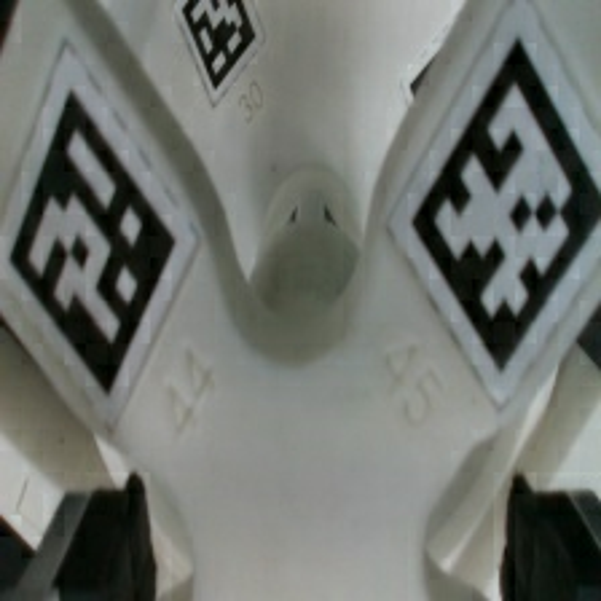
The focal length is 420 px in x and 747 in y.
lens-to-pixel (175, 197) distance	6.6 centimeters
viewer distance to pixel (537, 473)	17.4 centimeters
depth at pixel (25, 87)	6.4 centimeters
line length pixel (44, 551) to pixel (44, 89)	4.0 centimeters
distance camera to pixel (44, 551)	6.7 centimeters
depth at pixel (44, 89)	6.4 centimeters
